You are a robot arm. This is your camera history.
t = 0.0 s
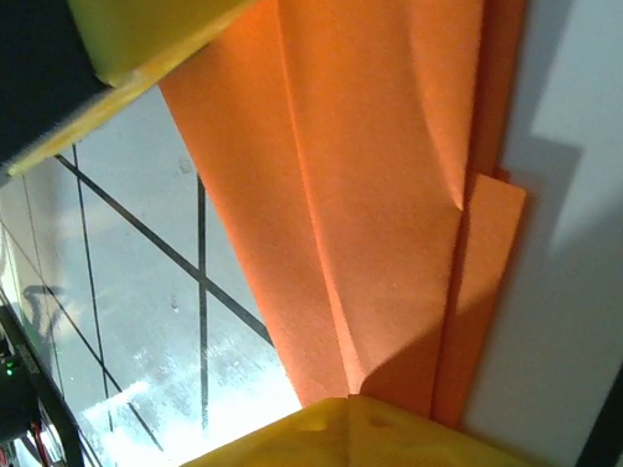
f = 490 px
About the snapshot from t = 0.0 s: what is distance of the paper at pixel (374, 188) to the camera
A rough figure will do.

0.07 m.

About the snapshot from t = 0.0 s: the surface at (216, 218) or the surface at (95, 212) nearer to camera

The surface at (216, 218).

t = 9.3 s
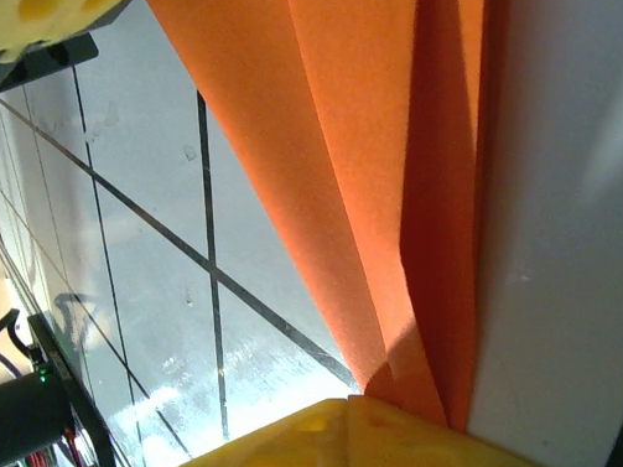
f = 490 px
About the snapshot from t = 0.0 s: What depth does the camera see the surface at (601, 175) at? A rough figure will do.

0.05 m.

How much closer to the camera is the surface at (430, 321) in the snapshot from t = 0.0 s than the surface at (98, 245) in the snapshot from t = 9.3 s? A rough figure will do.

0.15 m.

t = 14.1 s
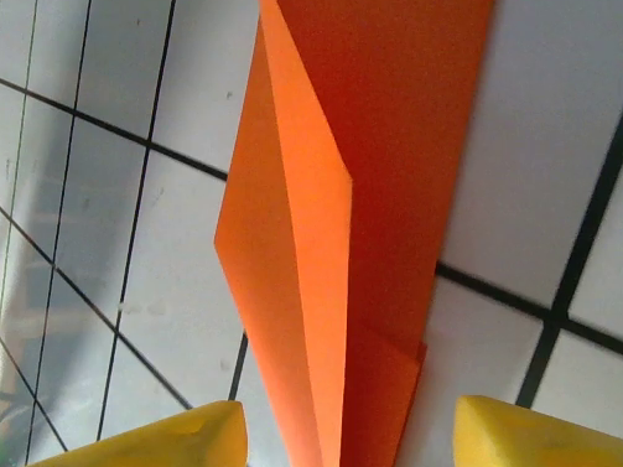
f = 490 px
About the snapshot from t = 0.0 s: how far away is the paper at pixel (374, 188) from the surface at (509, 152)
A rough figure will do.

0.02 m.

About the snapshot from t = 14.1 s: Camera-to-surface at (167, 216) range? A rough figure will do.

0.23 m.

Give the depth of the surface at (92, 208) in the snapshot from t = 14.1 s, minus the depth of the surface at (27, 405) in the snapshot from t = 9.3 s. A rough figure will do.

-0.10 m.

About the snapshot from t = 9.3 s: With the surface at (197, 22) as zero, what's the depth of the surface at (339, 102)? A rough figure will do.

-0.03 m.

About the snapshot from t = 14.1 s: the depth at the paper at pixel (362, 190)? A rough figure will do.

0.14 m.

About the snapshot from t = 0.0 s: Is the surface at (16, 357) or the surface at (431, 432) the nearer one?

The surface at (431, 432).

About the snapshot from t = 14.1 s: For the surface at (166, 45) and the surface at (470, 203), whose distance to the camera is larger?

The surface at (166, 45).

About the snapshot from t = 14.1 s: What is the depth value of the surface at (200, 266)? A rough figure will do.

0.21 m.

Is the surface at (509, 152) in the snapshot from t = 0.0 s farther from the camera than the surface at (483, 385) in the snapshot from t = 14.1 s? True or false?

False.

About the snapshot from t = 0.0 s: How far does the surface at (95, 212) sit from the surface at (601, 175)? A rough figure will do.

0.19 m.

